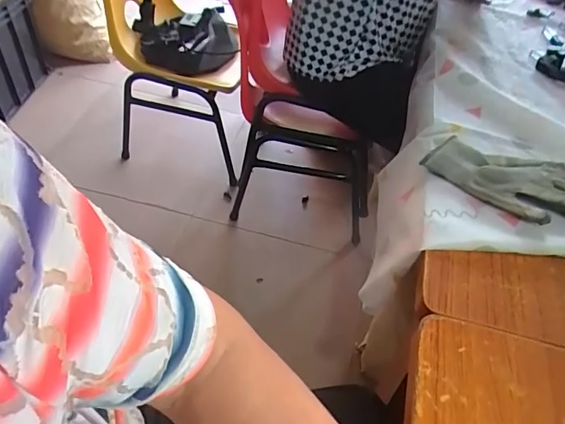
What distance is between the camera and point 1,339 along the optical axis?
0.196 metres

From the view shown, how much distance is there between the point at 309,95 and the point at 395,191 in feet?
1.368

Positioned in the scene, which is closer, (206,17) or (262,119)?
(262,119)

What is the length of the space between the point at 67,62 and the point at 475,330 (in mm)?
1658

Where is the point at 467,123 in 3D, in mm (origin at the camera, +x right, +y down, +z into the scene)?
(267, -127, 671)

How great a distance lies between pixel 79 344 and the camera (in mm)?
226

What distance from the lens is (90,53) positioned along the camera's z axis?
5.356ft

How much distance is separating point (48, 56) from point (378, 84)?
1278 mm

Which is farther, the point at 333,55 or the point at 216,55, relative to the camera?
the point at 216,55

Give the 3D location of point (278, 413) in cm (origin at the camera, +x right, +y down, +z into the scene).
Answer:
(-0.3, 12.6, 29.7)

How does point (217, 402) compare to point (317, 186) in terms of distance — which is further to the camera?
point (317, 186)

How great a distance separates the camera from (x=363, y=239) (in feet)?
3.958

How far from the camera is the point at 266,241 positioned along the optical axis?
125.6cm

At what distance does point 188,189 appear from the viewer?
1.432 metres

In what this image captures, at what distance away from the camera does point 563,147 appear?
0.670 meters

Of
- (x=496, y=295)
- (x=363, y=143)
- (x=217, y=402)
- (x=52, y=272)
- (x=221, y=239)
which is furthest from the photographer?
(x=221, y=239)

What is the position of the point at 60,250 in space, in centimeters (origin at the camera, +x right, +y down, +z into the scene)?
(-9.7, 1.7, 21.0)

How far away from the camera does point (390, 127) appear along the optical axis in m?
1.058

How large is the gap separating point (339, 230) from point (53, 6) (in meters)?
1.164

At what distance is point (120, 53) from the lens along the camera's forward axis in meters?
1.167

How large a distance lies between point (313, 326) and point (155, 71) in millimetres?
725

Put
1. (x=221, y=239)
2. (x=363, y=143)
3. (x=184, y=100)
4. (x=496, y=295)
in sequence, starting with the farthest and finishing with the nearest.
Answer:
(x=184, y=100), (x=221, y=239), (x=363, y=143), (x=496, y=295)

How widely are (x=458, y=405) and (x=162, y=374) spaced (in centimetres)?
26.6
